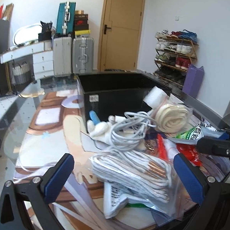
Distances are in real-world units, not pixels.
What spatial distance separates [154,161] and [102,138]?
0.07 metres

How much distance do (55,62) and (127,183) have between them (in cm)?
193.7

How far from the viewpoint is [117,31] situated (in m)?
2.02

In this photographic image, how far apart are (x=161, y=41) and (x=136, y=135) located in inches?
75.07

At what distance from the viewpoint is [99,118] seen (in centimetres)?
19.2

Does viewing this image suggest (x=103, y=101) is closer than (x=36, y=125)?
Yes

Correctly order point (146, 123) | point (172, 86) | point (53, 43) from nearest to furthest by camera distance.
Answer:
1. point (146, 123)
2. point (172, 86)
3. point (53, 43)

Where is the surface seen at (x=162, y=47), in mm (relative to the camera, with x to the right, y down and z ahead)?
(686, -1012, 1459)

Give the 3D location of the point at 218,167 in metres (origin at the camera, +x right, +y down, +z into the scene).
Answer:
(0.182, 0.092, 0.133)

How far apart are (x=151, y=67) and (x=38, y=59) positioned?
2.10m

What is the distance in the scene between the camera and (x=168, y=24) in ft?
4.82

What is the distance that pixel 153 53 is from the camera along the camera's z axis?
205.6 centimetres

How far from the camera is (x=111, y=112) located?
0.642ft

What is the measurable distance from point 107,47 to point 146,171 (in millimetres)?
2531

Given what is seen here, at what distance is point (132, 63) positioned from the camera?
259.3 centimetres

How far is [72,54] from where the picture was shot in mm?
1619

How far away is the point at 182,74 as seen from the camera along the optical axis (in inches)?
57.80

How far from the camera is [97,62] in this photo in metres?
2.28

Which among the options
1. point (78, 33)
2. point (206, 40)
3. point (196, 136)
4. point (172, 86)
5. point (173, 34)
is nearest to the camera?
point (196, 136)

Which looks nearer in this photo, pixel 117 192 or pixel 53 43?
pixel 117 192

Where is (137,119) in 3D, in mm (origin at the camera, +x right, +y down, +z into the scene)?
(32, 7, 171)

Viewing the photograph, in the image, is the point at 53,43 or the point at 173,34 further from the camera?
the point at 53,43

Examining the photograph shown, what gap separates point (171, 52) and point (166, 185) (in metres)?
1.76
